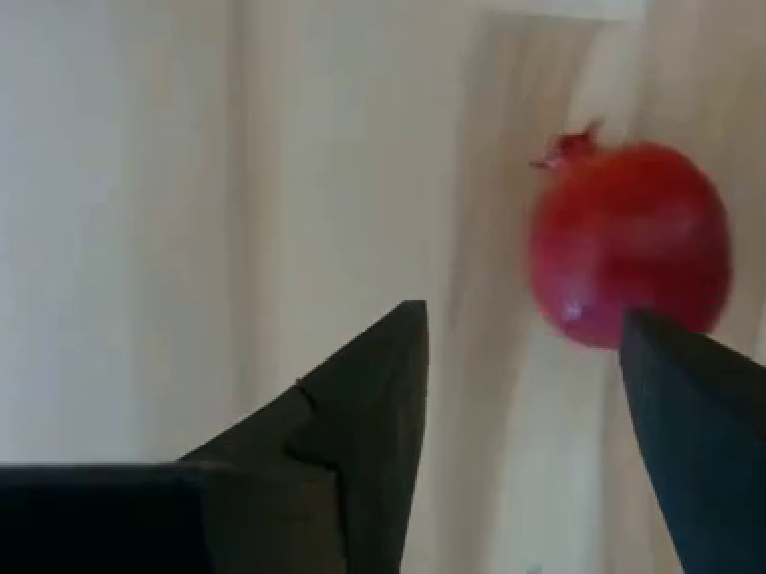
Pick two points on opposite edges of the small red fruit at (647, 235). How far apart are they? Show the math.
Real size ≈ 4.1 cm
Opposite edges: (531, 235), (728, 235)
Size in pixels = 728 - 531 = 197 px
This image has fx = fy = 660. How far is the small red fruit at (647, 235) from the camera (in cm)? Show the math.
Distance from the camera = focal length × real size / size in pixels = 660 × 4.1 / 197 = 13.7 cm
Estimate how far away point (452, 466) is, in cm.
18.4
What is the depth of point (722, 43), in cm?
15.9
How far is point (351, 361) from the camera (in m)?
0.082
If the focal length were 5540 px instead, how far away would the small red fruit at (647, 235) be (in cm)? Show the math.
Distance from the camera = focal length × real size / size in pixels = 5540 × 4.1 / 197 = 115.3 cm
